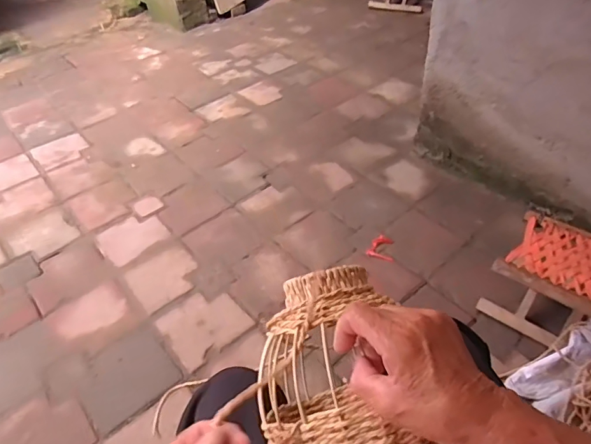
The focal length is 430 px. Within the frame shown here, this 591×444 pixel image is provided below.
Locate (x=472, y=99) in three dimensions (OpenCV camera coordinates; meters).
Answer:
(0.533, -0.367, 1.286)

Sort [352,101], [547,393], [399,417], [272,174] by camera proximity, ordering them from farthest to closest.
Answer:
[352,101] > [272,174] > [547,393] > [399,417]

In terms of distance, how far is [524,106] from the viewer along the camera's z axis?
3.904 ft

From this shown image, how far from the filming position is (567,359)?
2.982 feet

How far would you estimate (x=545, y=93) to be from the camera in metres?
1.13

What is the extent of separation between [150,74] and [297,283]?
2.03 m

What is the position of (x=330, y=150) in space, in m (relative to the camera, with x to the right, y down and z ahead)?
(0.134, -0.271, 1.649)

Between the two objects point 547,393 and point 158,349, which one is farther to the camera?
point 158,349

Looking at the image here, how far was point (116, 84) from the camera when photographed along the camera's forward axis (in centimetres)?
210.3

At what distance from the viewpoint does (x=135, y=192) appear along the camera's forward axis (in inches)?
59.16

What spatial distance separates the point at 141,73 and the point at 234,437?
2.17 meters

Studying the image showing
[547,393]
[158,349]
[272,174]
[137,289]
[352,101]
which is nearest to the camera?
[547,393]

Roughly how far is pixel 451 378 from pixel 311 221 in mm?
1039

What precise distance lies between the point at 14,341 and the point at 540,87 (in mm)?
1506

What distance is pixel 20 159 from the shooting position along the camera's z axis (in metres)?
1.66

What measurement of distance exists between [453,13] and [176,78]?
136.3cm

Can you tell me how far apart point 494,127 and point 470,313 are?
1.879 feet

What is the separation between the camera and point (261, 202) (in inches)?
55.49

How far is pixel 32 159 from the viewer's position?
1665mm

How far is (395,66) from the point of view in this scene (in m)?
1.95

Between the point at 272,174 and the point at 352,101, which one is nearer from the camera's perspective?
the point at 272,174

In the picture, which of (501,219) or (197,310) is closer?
(197,310)

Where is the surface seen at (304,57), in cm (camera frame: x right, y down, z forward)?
(4.6, -85.0, 223.2)
